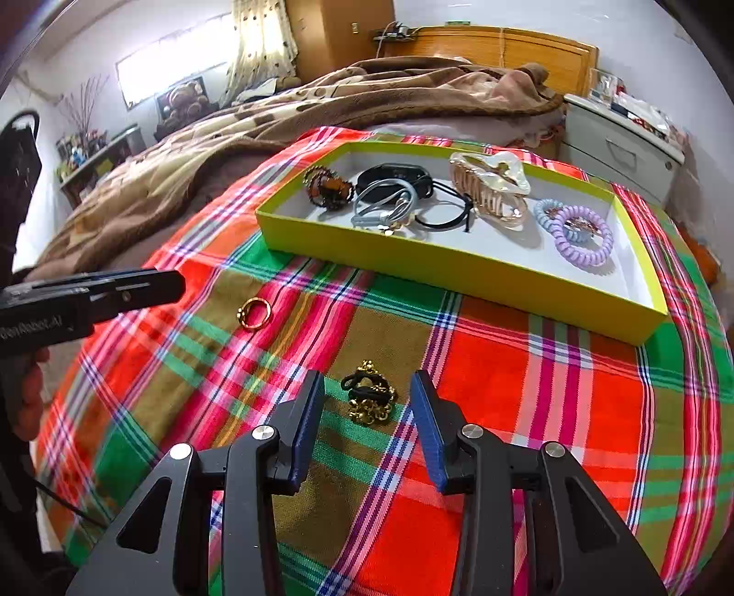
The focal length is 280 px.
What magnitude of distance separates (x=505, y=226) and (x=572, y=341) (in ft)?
0.333

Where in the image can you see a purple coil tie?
(583, 234)

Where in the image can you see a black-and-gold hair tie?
[368,393]

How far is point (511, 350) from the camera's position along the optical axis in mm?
129

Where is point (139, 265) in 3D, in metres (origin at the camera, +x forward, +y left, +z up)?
(0.347, 0.367, 0.069)

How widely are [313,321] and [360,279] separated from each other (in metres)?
0.040

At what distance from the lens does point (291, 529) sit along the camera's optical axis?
3.47 inches

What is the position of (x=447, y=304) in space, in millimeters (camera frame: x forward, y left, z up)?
(153, -46, 2)

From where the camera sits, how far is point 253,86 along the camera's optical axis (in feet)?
5.454

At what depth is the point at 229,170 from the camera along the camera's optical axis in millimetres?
416

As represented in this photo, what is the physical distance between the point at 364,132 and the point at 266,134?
23.4 centimetres

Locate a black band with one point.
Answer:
(395,172)

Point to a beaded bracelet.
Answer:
[328,187]

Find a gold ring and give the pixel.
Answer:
(253, 313)

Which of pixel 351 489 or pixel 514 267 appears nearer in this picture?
pixel 351 489

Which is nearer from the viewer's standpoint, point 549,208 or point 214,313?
point 214,313

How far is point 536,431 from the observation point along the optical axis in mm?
103

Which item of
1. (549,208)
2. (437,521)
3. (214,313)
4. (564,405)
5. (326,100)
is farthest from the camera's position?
(326,100)

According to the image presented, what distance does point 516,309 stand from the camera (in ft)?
0.476

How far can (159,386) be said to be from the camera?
136 millimetres

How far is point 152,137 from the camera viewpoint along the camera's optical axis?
1351 millimetres

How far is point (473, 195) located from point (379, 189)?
74 mm

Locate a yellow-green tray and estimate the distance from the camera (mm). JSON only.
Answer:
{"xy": [459, 271], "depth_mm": 142}
